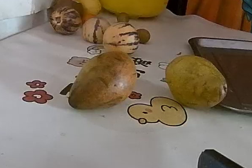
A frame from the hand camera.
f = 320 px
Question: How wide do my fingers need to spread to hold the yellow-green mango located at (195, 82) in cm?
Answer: Around 5.7 centimeters

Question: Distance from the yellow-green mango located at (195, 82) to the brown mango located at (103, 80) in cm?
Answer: Around 9.7 centimeters

